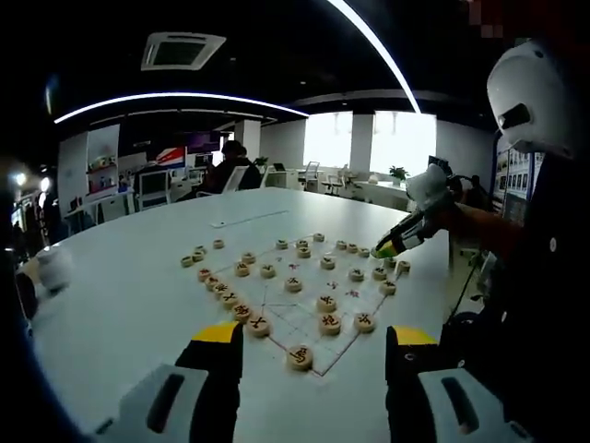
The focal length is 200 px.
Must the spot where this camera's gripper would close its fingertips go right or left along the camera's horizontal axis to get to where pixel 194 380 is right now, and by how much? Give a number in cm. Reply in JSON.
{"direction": "left", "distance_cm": 3.8}

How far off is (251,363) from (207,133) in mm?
3359

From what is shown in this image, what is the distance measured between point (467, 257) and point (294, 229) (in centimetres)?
287.3

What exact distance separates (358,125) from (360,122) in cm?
10.6

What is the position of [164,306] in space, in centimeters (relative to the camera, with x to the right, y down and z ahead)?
(-21.0, 10.0, 21.1)

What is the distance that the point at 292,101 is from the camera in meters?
4.10

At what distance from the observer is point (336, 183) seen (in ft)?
14.83

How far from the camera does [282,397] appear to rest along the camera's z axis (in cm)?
12.9

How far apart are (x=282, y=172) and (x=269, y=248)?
3798mm

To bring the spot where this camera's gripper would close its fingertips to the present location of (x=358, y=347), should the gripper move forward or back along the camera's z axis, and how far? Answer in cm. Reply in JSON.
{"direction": "forward", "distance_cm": 6.4}

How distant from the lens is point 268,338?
7.73 inches

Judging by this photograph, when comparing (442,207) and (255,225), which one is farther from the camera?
(255,225)

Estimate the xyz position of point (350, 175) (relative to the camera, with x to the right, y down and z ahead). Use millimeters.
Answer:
(1038, -1540, 4588)

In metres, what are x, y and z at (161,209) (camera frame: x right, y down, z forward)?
(-0.718, -0.140, 0.738)

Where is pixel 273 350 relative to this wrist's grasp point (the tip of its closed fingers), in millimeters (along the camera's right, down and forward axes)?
(-36, 70, 57)

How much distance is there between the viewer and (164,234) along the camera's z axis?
454 mm

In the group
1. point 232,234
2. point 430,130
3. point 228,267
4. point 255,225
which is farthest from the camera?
point 430,130

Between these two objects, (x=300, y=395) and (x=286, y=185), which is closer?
(x=300, y=395)

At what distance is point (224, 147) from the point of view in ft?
5.94

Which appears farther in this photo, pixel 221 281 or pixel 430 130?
pixel 430 130

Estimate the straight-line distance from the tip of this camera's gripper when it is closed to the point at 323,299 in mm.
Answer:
135

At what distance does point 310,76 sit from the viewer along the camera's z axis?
2.79 meters

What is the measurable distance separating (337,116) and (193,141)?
3702mm

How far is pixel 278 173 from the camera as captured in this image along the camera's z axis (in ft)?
12.76

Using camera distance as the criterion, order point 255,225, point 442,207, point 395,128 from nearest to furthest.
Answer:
1. point 442,207
2. point 255,225
3. point 395,128

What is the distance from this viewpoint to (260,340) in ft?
0.63

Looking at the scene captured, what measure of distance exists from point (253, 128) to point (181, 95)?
3060 millimetres
